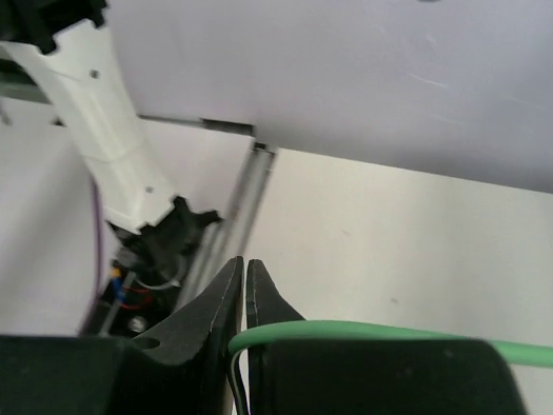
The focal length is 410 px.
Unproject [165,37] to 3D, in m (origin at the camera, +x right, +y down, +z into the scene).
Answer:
(-0.171, -0.262, 0.638)

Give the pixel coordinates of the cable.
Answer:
(399, 334)

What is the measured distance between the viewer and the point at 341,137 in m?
0.716

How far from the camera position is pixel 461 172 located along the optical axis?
71.3cm

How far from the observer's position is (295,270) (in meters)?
0.559

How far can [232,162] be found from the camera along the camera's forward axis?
2.258 feet

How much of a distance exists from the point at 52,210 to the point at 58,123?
21.2cm

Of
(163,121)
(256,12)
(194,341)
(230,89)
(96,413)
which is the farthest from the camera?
(163,121)

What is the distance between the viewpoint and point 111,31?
0.647 metres

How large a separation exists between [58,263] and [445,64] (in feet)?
1.974

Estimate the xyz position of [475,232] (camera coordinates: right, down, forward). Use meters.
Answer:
(0.290, 0.036, 0.608)

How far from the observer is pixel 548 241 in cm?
59.9

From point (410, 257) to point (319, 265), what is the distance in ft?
0.420

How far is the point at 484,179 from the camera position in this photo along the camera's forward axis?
714 millimetres

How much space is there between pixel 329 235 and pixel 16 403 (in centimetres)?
57.7

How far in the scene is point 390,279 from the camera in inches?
21.75

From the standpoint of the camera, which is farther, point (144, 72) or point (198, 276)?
point (144, 72)

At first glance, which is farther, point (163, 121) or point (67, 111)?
point (163, 121)
